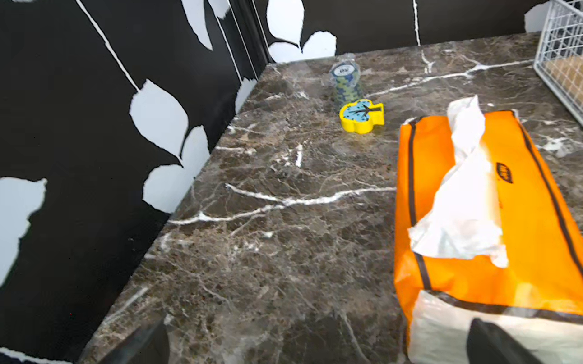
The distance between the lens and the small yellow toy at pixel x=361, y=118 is 35.9 cm.
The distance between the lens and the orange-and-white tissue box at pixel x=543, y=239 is 14.4 cm.
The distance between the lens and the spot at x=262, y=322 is 24.5 cm.
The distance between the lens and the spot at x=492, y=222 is 15.0 cm.
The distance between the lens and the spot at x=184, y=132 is 43.5 cm.
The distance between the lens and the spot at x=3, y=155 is 26.2 cm.
